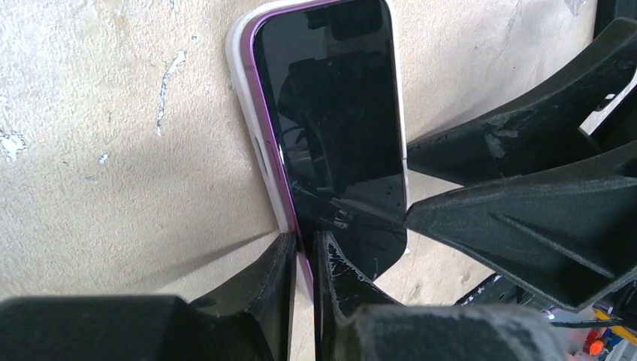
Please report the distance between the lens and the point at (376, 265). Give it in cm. About 18.3 centimetres.
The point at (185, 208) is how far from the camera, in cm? About 13.0 centimetres.
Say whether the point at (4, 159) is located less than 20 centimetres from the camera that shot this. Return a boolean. True
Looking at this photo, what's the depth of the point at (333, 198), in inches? About 5.8 inches.
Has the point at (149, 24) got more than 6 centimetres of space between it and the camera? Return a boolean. True
